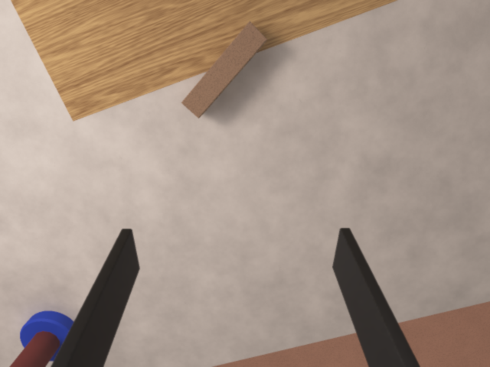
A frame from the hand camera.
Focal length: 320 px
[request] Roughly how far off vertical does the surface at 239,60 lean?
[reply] about 90°
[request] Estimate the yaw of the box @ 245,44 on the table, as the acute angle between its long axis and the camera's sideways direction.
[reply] about 47°
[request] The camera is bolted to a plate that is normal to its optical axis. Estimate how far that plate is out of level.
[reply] about 19°
